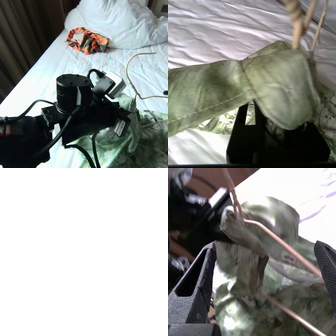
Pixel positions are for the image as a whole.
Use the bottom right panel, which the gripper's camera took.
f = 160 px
Q: am i right that point column 284, row 173 is further from camera than point column 295, row 195
(1) Yes
(2) No
A: 1
Q: i need the depth for point column 288, row 182
(1) 0.15 m
(2) 0.30 m
(3) 1.21 m
(4) 0.60 m
A: 4
Q: how far between point column 295, row 195 and point column 284, row 173
(1) 0.08 m
(2) 0.33 m
(3) 0.16 m
(4) 0.04 m
A: 3
Q: Report the depth value at point column 286, row 189.
(1) 0.59 m
(2) 1.06 m
A: 1
Q: Let me know the depth of point column 323, row 176.
(1) 1.13 m
(2) 1.67 m
(3) 0.52 m
(4) 0.77 m
A: 3
Q: Point column 323, row 176 is how far from point column 317, row 177?
(1) 0.08 m
(2) 0.04 m
(3) 0.02 m
A: 3
Q: Along the viewing direction, how far away is point column 317, row 177?
(1) 0.25 m
(2) 0.53 m
(3) 0.36 m
(4) 0.17 m
A: 2
